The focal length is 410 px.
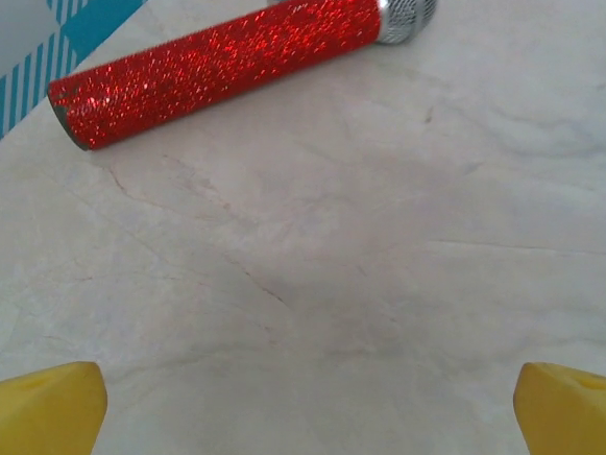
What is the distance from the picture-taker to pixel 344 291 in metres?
0.192

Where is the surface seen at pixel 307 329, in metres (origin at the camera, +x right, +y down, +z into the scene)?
(0.002, 0.046, 0.183)

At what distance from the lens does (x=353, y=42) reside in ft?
0.801

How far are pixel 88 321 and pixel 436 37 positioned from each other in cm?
27.2

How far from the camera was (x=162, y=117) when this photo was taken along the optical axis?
0.753 ft

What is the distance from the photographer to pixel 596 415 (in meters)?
0.068

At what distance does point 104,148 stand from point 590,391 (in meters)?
0.245

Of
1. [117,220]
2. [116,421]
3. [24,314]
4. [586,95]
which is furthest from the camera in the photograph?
[586,95]

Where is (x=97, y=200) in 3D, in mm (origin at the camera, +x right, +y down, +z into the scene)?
(-110, -14, 219)

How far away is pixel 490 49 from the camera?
27.1cm

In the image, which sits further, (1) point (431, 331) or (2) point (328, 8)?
(2) point (328, 8)

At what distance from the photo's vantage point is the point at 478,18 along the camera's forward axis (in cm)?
28.7

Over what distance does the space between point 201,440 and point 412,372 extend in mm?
91

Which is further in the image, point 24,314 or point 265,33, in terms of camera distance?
point 265,33

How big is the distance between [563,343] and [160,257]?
191 millimetres

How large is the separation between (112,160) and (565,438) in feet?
0.771

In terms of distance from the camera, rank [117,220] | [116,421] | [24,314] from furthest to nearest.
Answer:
1. [117,220]
2. [24,314]
3. [116,421]

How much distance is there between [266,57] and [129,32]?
123 millimetres

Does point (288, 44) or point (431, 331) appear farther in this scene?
point (288, 44)

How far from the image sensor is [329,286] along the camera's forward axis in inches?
7.60

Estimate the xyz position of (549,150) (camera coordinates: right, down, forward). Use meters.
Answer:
(0.139, -0.043, 0.229)

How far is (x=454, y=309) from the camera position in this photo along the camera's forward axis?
18.6cm

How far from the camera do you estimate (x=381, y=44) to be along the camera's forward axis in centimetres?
27.4
